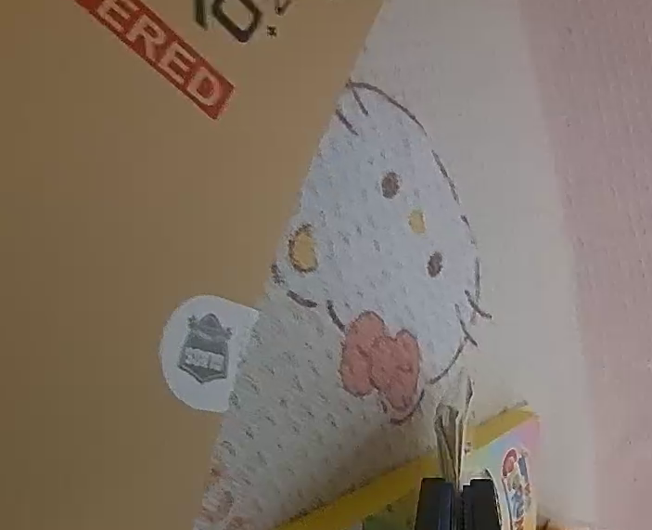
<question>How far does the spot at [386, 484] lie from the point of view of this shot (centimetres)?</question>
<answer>Around 19.3 centimetres.</answer>
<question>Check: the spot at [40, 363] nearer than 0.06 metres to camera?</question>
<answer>Nope</answer>
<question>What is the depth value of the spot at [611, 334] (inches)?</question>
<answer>Looks like 14.4 inches.</answer>
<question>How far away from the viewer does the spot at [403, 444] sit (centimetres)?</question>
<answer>Around 21.3 centimetres.</answer>
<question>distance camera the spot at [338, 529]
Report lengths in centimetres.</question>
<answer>16.3 centimetres or so.</answer>
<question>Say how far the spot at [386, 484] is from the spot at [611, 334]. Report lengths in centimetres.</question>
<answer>I'd say 25.1 centimetres.</answer>
